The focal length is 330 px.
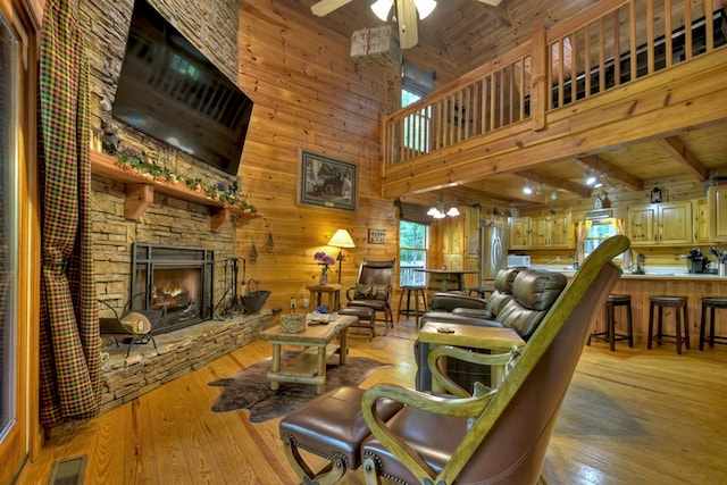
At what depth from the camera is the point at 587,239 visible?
6.65 metres

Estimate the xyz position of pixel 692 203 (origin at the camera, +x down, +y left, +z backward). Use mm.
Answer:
(-629, -5354, -5367)

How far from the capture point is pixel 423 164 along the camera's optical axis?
4.95 meters

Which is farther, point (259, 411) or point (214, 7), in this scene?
point (214, 7)

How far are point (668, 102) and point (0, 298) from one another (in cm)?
443

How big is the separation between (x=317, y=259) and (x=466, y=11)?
5432mm

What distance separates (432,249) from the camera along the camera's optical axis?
21.9 feet

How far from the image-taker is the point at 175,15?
10.7ft

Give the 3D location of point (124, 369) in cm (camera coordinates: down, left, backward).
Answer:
(86, 162, -224)

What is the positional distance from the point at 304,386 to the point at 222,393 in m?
0.61

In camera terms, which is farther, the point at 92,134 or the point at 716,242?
the point at 716,242

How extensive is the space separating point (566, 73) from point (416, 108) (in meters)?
2.58

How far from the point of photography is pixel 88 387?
1.77 m

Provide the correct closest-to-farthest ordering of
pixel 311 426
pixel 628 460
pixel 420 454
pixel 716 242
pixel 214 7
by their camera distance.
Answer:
pixel 420 454 < pixel 311 426 < pixel 628 460 < pixel 214 7 < pixel 716 242

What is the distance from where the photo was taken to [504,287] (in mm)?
3428

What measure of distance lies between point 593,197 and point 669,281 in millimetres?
3126

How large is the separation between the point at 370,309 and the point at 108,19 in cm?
370

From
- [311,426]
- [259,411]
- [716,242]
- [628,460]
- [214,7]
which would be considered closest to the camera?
[311,426]

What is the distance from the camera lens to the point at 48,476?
151 cm

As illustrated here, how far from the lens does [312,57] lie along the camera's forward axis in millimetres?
5172

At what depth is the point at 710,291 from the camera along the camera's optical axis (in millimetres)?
3859

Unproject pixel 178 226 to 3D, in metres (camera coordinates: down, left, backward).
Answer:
(-0.16, 1.87, -3.34)

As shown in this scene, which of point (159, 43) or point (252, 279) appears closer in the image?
point (159, 43)
